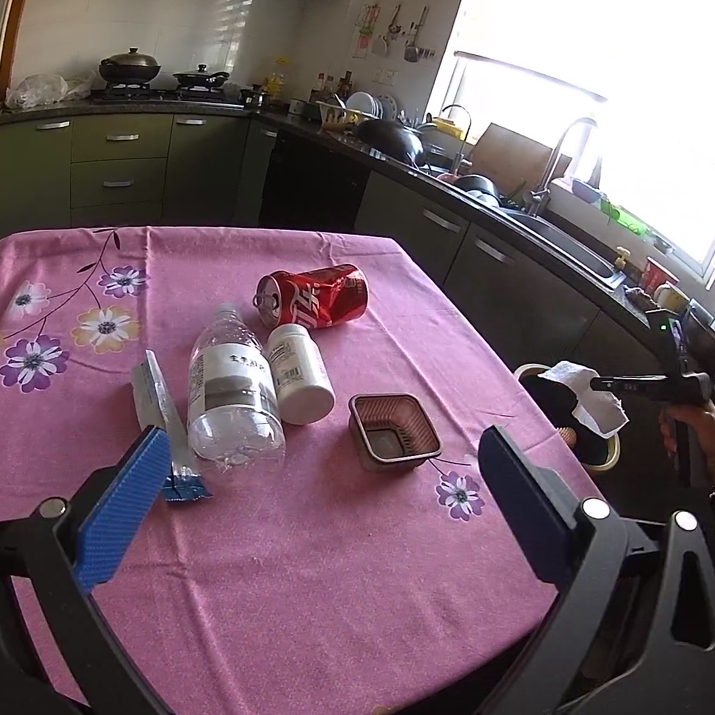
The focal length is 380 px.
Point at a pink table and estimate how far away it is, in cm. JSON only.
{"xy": [266, 567], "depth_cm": 19.3}
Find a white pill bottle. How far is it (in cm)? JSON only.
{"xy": [300, 372], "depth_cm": 27.9}
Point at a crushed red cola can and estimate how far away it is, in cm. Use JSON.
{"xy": [318, 296], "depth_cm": 36.5}
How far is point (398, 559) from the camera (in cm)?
21.5
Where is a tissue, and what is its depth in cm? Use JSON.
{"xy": [591, 409], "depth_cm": 41.3}
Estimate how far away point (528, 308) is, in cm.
80.1
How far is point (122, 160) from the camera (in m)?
1.35
